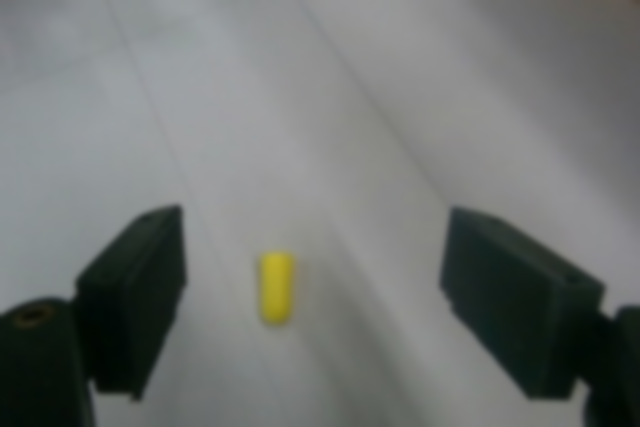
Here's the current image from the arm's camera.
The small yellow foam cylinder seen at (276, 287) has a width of 10 millimeters.
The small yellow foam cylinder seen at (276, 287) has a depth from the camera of 137 millimeters.
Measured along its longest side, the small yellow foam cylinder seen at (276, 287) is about 24 millimeters.
